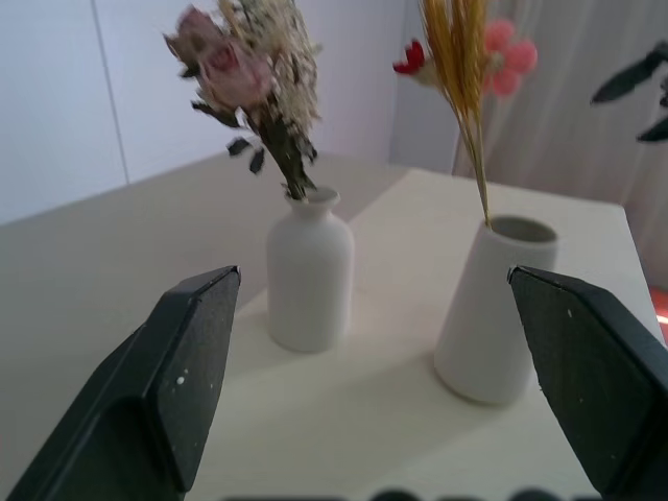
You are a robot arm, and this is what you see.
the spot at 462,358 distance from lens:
32.0 cm
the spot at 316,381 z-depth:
35.1 cm
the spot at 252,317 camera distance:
42.2 cm
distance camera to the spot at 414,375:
36.0 cm
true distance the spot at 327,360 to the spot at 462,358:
12.1 cm
